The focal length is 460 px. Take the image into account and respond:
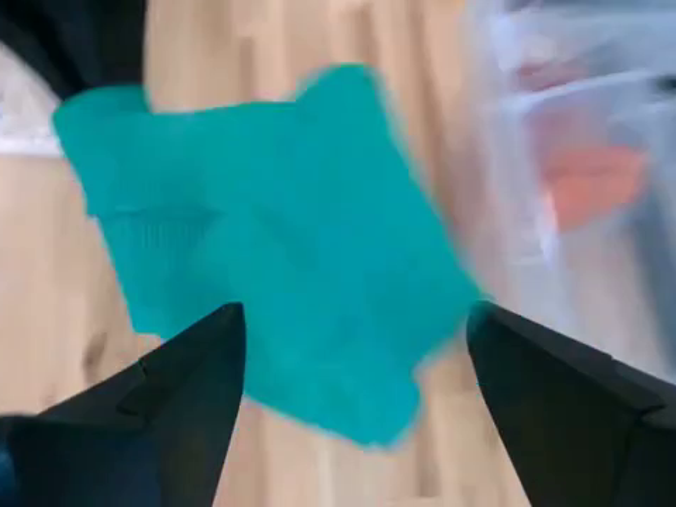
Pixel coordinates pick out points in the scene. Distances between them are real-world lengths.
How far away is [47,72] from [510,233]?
218 millimetres

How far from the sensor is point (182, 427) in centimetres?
6.6

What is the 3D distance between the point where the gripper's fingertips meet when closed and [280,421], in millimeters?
254

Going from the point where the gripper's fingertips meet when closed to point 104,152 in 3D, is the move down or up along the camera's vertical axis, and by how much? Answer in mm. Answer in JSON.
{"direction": "up", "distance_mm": 57}

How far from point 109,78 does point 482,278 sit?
0.980ft

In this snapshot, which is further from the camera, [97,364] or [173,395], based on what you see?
[97,364]

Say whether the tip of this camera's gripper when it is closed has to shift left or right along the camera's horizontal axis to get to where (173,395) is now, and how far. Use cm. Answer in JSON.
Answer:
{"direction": "left", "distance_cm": 2.8}

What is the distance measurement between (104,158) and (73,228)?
0.786 feet

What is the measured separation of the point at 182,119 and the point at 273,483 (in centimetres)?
26.5

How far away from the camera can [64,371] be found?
0.339 metres

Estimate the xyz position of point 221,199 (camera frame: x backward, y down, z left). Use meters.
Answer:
(-0.163, -0.020, 0.042)

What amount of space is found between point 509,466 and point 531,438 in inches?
11.50

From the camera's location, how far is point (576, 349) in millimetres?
79

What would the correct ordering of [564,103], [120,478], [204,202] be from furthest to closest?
[564,103] > [204,202] > [120,478]

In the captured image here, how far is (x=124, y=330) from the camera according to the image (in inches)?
13.73

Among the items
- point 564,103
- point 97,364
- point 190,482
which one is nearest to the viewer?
point 190,482

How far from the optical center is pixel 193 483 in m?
0.072

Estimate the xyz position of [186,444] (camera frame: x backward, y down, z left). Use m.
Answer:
(-0.068, 0.029, 0.023)

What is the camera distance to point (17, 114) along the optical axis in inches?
15.67

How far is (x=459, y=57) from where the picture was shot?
43.0 centimetres

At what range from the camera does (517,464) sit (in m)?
0.088

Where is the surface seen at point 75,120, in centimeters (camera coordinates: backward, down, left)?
(-17.2, -5.2, 10.3)

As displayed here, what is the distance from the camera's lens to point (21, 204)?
0.374 metres

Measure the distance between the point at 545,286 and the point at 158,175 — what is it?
0.573 ft

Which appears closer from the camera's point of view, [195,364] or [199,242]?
[195,364]

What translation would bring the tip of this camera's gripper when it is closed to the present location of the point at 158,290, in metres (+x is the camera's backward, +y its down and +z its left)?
(-0.062, -0.004, 0.075)

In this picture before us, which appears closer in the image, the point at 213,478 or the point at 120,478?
the point at 120,478
